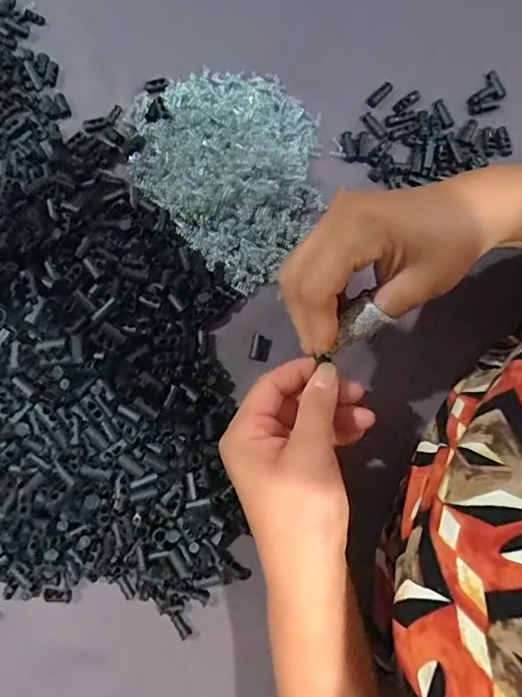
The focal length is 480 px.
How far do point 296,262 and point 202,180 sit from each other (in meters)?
0.145

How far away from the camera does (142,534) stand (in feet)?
1.019

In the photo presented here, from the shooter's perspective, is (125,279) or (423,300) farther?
(125,279)

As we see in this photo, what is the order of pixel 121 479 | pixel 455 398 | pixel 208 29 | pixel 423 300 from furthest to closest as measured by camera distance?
1. pixel 208 29
2. pixel 455 398
3. pixel 121 479
4. pixel 423 300

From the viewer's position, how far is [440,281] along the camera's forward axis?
0.260 metres

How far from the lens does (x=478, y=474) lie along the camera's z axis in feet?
0.826

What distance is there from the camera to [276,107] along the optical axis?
40.5 centimetres

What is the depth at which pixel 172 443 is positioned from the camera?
32.0 cm

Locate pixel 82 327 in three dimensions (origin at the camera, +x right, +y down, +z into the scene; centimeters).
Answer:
(-11.4, -1.3, 31.0)

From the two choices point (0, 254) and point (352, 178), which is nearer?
point (0, 254)

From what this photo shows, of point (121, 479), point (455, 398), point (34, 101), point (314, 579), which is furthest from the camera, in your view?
point (34, 101)

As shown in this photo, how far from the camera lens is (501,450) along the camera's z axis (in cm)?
25.4

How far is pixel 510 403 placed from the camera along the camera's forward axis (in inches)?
10.54

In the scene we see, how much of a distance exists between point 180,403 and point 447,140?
308mm

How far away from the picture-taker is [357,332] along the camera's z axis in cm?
27.3

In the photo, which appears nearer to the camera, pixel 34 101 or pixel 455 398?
pixel 455 398

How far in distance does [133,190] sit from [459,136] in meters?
0.278

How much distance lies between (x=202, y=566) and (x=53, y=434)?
132mm

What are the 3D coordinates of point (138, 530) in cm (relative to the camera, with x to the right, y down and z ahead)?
(-7.9, 11.7, 31.1)

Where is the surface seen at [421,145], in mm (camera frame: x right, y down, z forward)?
(135, -170, 405)

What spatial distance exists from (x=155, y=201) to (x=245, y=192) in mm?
71

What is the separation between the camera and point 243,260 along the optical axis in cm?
37.0

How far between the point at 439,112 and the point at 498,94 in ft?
0.200
